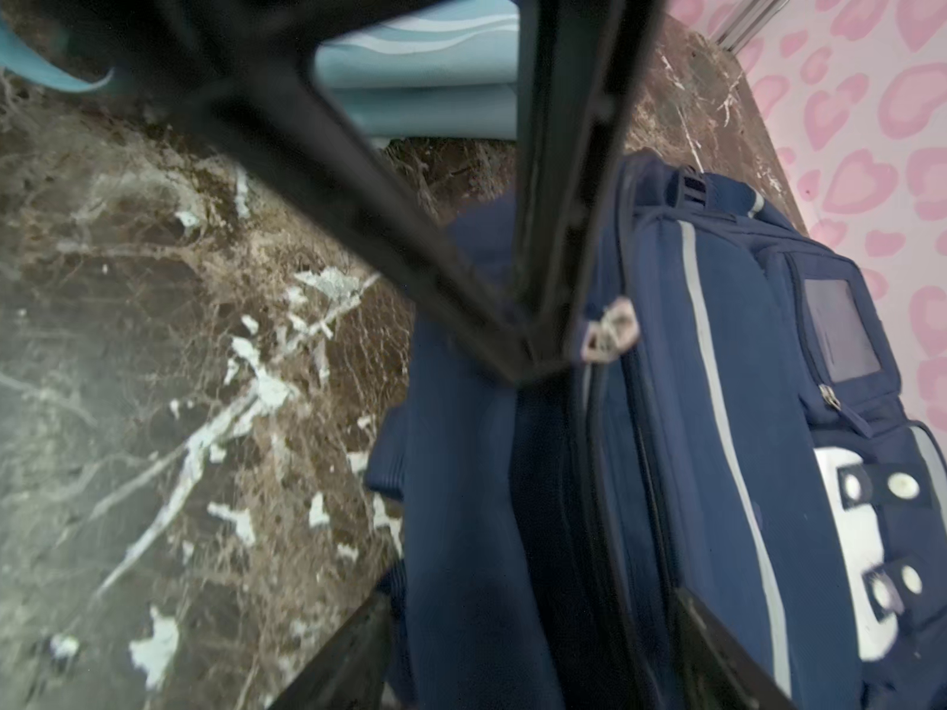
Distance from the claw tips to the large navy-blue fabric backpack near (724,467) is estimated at 9.5 cm.
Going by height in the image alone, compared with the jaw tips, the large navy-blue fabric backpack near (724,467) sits higher.
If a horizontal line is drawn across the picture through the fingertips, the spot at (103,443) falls above it.
